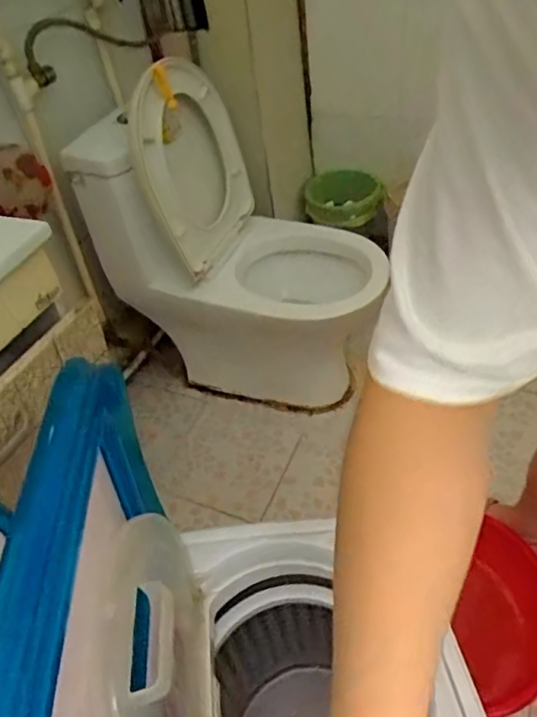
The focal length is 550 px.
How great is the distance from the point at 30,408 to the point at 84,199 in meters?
0.57

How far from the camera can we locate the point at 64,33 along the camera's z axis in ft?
3.25

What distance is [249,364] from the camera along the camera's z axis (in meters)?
1.46

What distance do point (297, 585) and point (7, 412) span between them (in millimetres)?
370

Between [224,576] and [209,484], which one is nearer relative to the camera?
[224,576]

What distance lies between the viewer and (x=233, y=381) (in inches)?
59.36

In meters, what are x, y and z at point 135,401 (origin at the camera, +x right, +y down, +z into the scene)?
(-0.354, 0.115, 1.453)

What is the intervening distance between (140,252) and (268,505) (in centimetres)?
63.6

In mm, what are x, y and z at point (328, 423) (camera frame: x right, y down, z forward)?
(155, 169, 1415)

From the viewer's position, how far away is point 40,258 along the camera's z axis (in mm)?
661

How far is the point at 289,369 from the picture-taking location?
147.9 cm

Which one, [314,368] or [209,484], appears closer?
[209,484]

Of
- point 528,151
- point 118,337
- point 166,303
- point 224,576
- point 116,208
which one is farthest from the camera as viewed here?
point 118,337

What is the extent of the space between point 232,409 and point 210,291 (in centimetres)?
36.5

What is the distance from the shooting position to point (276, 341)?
55.42 inches

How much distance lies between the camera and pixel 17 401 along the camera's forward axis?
623 mm

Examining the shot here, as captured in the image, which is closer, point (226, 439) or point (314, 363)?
point (226, 439)

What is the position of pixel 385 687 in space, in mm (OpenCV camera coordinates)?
(53, 150, 249)

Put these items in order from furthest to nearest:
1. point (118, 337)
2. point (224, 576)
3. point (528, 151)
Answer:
point (118, 337) → point (224, 576) → point (528, 151)

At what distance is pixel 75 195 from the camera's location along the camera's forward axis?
3.435ft

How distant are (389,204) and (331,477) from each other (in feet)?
3.18

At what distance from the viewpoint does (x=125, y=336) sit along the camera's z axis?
146.4 centimetres

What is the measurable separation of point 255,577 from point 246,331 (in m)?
0.87
